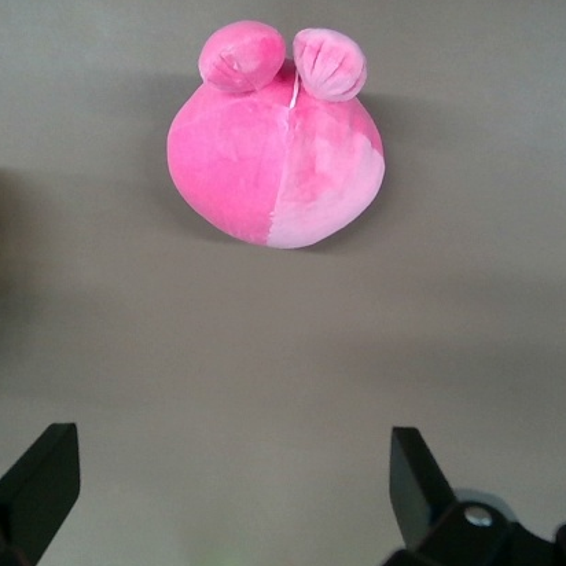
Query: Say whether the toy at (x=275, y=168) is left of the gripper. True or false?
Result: False
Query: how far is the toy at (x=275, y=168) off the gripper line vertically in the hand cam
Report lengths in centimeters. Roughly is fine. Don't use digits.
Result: Nine centimetres up
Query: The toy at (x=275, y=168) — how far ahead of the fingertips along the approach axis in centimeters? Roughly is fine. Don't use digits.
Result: Twenty-four centimetres
